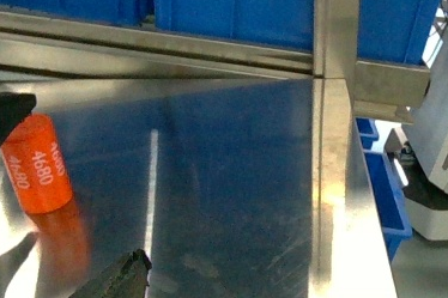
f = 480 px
The approach depth from the fingertips to the orange capacitor located at 31,154 is about 28cm.
Compared with the fingertips, the orange capacitor located at 31,154 sits off to the side by 24cm left.
